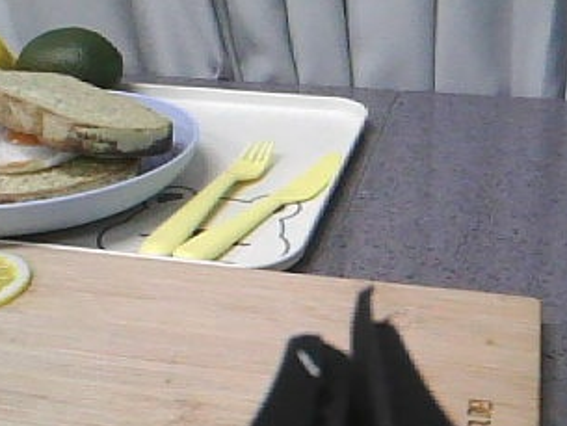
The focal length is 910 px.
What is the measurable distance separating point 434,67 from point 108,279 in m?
0.39

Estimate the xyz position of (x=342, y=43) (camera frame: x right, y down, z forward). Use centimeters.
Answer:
(5.1, -14.5, 77.5)

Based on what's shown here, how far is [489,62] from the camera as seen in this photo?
75.0 cm

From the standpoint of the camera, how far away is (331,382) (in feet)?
0.32

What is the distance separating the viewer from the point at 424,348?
419 mm

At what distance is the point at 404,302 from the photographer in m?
0.45

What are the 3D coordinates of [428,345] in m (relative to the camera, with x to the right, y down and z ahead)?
(0.067, 0.060, 0.422)

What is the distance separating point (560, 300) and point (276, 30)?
39.1cm

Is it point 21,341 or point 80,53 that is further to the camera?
point 80,53

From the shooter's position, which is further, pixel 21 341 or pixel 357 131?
pixel 357 131

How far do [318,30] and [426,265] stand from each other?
12.52 inches

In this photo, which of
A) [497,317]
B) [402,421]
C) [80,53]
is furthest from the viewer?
[80,53]

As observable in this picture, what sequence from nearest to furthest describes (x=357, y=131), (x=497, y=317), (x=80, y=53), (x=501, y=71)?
(x=497, y=317), (x=357, y=131), (x=80, y=53), (x=501, y=71)

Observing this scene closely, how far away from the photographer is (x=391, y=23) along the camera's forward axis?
2.465 feet

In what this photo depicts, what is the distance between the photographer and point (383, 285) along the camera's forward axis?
469mm

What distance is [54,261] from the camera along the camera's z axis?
0.50m

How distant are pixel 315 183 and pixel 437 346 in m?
0.20

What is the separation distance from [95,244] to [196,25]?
0.31 m

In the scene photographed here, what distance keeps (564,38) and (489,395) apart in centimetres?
43.0

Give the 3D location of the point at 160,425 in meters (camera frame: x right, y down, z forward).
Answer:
(-0.049, 0.085, 0.382)

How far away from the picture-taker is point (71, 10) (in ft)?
2.70

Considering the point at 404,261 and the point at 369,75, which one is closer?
the point at 404,261

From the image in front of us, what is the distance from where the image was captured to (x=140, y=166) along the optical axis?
594mm
